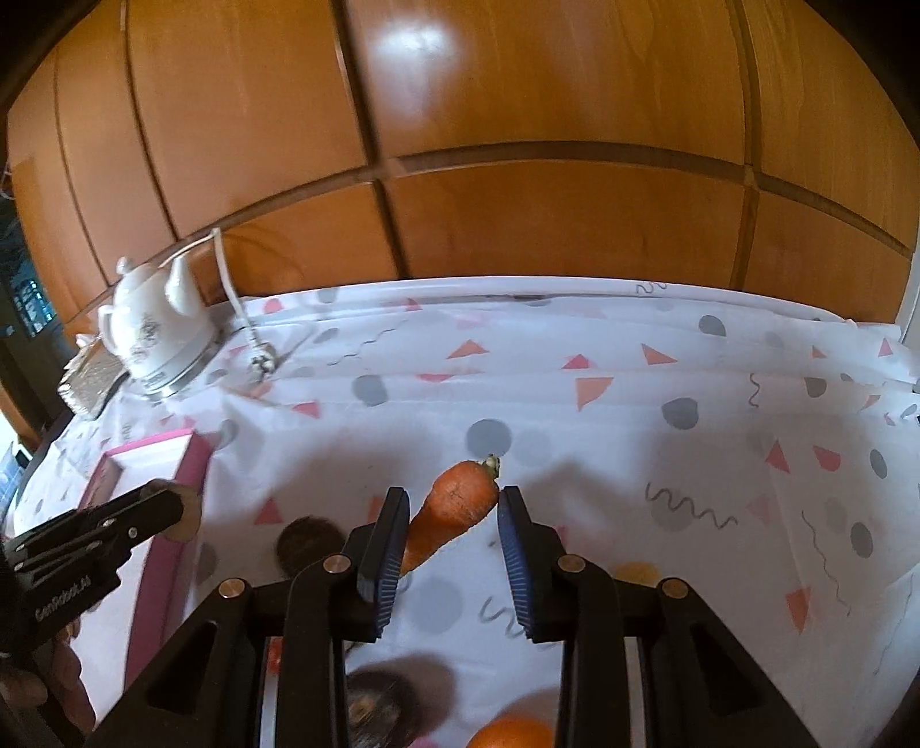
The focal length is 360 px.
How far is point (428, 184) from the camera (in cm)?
31.0
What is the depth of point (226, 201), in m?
0.346
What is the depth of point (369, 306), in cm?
37.3
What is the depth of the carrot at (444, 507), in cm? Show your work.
Physical size ≈ 1.8 cm
Edge pixels: (431, 490), (463, 533)
Apparent size = √((463 − 431)² + (533 − 490)²) = 54 px
Depth = focal length × physical size ÷ apparent size = 360 × 1.8 ÷ 54 = 12.0 cm
